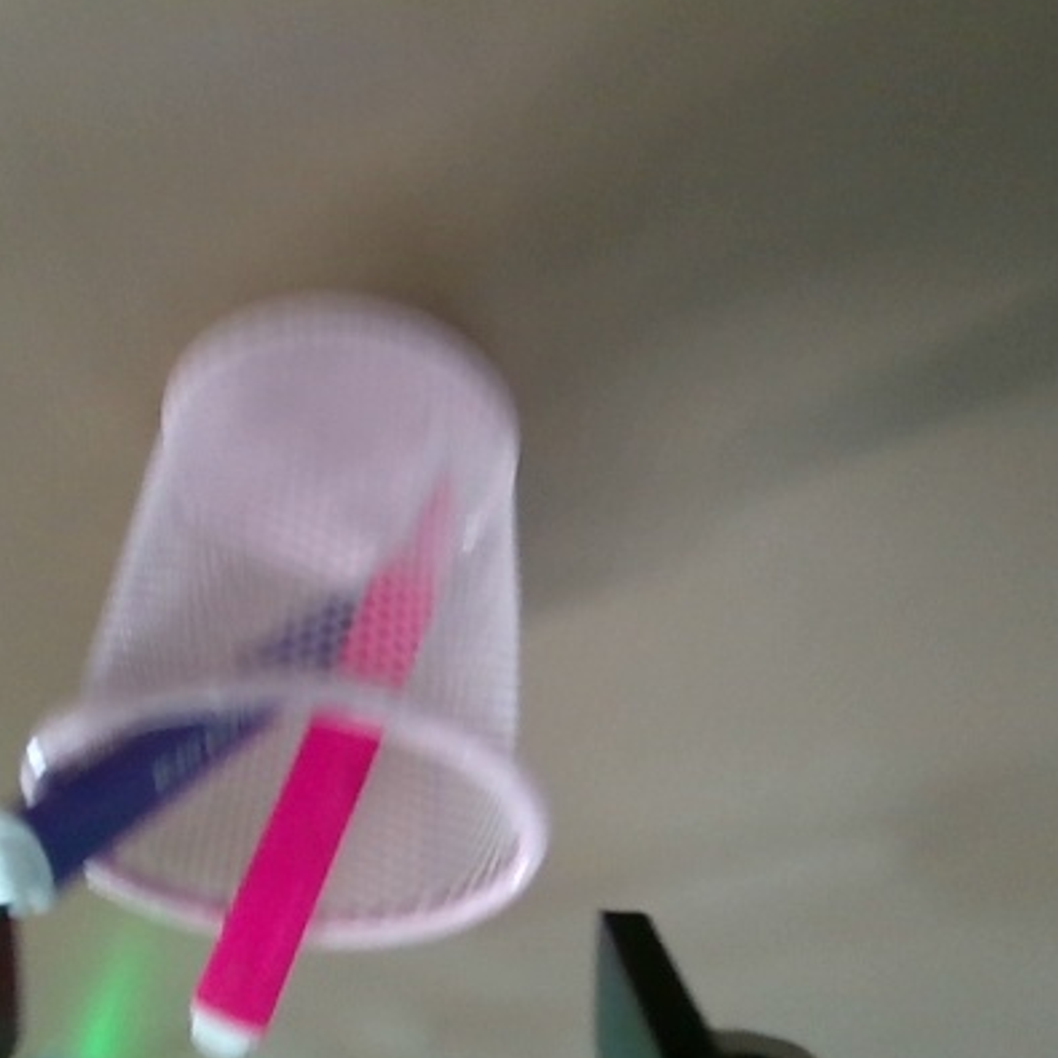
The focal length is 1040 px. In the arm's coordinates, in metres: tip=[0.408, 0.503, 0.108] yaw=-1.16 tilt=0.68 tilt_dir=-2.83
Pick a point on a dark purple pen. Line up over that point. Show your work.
Dark purple pen: at (121, 794)
Spot straight below the gripper: (370, 479)
Gap right in the picture ≈ -0.036 m
Gap up in the picture ≈ 0.006 m, after correcting for the viewing angle (in raw pixels, the point is below the landing spot)
Picture right, in the arm's axes = (cos(yaw), sin(yaw)) = (cos(-1.16), sin(-1.16)) = (0.399, -0.917)
Picture up, in the arm's axes = (-sin(yaw), cos(yaw)) = (0.917, 0.399)
Move = gap right · picture right + gap up · picture up = -0.036 · (0.399, -0.917) + 0.006 · (0.917, 0.399) = (-0.009, 0.035) m
New position = tip + move = (0.408, 0.503) + (-0.009, 0.035) = (0.399, 0.538) m
Distance to move = √((-0.009)² + 0.035²) = 0.036 m
Already lined up (within 0.02 m)? 0.036 ≥ 0.02, so no
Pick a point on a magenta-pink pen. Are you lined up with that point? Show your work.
Magenta-pink pen: at (301, 877)
Spot straight below the gripper: (370, 479)
Gap right in the picture ≈ -0.007 m
Gap up in the picture ≈ -0.025 m
Picture right, in the arm's axes = (cos(yaw), sin(yaw)) = (cos(-1.16), sin(-1.16)) = (0.399, -0.917)
Picture up, in the arm's axes = (-sin(yaw), cos(yaw)) = (0.917, 0.399)
Move = gap right · picture right + gap up · picture up = -0.007 · (0.399, -0.917) + (-0.025) · (0.917, 0.399) = (-0.026, -0.004) m
New position = tip + move = (0.408, 0.503) + (-0.026, -0.004) = (0.382, 0.499) m
Distance to move = √((-0.026)² + (-0.004)²) = 0.026 m
Lined up (within 0.02 m)? 0.026 ≥ 0.02, so no
